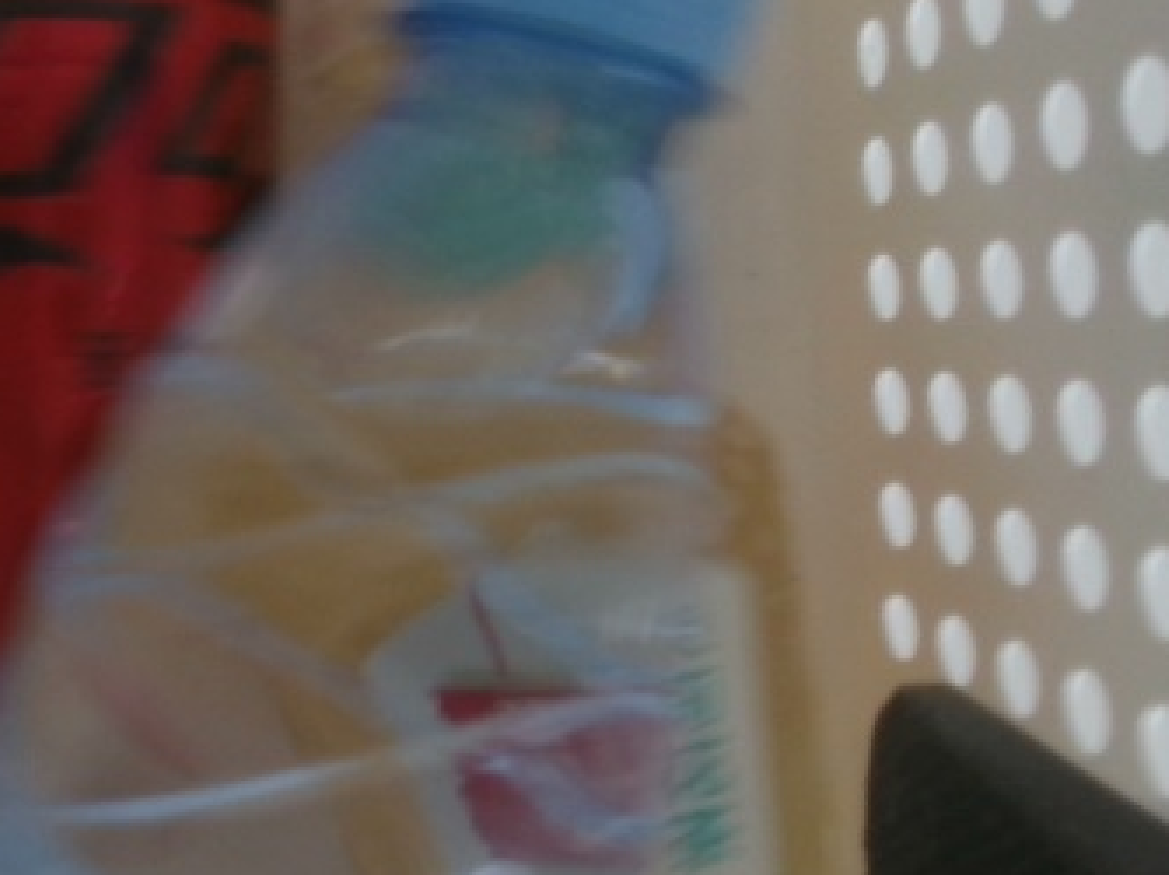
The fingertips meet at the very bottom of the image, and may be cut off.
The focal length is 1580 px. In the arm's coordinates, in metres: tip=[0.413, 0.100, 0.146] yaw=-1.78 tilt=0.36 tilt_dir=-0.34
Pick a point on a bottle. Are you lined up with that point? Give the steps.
Bottle: pixel (295, 848)
Where the gripper would land: (370, 707)
Gap right in the picture ~ -0.008 m
Gap up in the picture ~ -0.014 m
Picture right, in the arm's axes = (cos(yaw), sin(yaw)) = (cos(-1.78), sin(-1.78)) = (-0.208, -0.978)
Picture up, in the arm's axes = (-sin(yaw), cos(yaw)) = (0.978, -0.208)
Move = gap right * picture right + gap up * picture up = -0.008 * (-0.208, -0.978) + (-0.014) * (0.978, -0.208) = (-0.012, 0.011) m
Goal = tip + move = (0.413, 0.100) + (-0.012, 0.011) = (0.401, 0.111) m
Distance to move = sqrt((-0.012)**2 + 0.011**2) = 0.016 m
Lined up (within 0.02 m)? 0.016 < 0.02, so yes
